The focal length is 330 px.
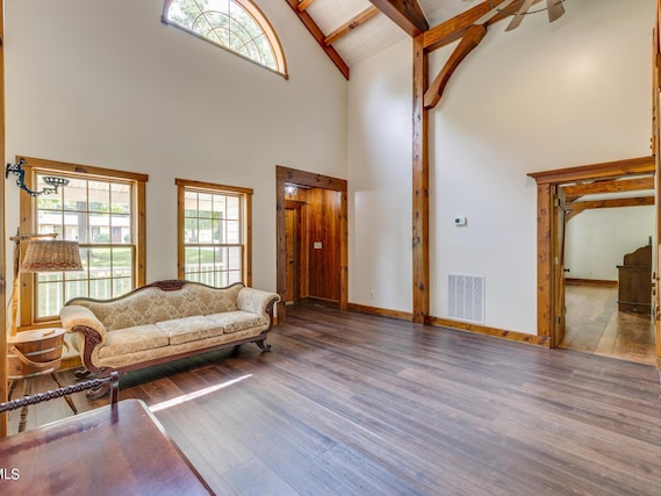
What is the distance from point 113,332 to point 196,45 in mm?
3706

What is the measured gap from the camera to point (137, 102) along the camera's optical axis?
385cm

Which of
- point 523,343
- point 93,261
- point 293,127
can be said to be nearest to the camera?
point 93,261

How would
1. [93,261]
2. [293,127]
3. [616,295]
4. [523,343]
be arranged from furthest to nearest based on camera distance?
[616,295] → [293,127] → [523,343] → [93,261]

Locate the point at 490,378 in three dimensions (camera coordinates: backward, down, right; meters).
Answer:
(-3.20, 1.27, 1.56)

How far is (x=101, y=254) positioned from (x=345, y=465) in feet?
11.1

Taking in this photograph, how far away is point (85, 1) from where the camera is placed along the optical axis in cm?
347

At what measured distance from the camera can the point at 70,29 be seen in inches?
133

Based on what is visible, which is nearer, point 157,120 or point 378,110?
point 157,120

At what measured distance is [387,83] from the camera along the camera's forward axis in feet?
19.0

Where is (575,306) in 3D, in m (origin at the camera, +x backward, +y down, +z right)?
(-6.85, 1.21, 5.12)

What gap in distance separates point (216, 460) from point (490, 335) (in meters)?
3.95

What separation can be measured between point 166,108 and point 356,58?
3.74 metres

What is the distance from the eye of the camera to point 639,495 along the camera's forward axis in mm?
1701

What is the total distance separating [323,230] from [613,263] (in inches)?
371

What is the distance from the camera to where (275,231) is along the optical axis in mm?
5330

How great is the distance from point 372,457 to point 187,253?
3407mm

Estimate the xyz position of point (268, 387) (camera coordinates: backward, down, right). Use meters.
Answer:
(-3.00, 1.27, -0.56)

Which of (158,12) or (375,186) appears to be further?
(375,186)

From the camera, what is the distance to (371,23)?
5.48 metres

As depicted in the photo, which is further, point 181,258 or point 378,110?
point 378,110

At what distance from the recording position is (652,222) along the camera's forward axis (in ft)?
30.8

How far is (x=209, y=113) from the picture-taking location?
14.7 ft
